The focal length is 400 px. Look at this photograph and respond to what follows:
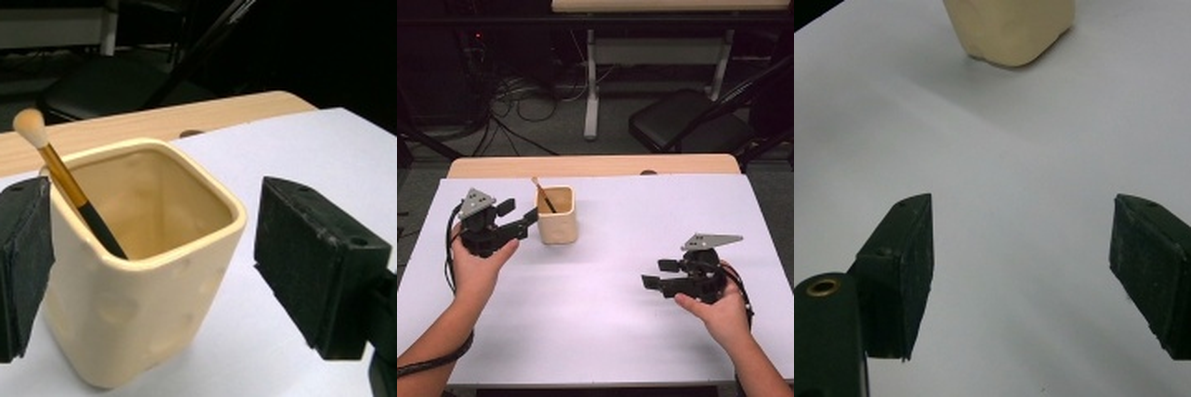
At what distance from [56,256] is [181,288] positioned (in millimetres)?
61

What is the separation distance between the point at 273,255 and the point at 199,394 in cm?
16.1

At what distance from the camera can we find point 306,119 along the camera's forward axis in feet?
1.825

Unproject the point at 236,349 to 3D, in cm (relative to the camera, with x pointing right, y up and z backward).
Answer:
(2.3, -9.7, -26.3)

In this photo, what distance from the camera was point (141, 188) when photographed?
24.2cm

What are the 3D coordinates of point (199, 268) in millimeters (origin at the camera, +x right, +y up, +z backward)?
(0, -31, -180)

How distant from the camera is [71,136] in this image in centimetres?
44.2

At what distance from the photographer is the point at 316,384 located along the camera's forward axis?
25.9 cm

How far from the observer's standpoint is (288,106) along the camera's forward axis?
0.625 metres

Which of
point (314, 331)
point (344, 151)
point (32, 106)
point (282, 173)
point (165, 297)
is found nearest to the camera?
point (314, 331)

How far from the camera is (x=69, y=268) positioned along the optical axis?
0.176 meters

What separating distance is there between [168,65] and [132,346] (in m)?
2.191

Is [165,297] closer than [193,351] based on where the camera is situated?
Yes

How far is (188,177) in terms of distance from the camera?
0.220 meters

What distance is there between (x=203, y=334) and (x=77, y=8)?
5.235 ft

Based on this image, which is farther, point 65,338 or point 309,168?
point 309,168

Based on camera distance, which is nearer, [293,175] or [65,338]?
[65,338]

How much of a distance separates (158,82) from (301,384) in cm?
93.0

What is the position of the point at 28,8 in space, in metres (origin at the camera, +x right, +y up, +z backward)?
(-0.642, 0.725, -1.454)

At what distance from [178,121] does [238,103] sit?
0.121 m

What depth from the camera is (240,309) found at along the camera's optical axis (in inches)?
11.38

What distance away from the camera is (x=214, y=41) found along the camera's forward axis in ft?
2.268

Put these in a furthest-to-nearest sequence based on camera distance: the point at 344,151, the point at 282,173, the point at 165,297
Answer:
the point at 344,151, the point at 282,173, the point at 165,297
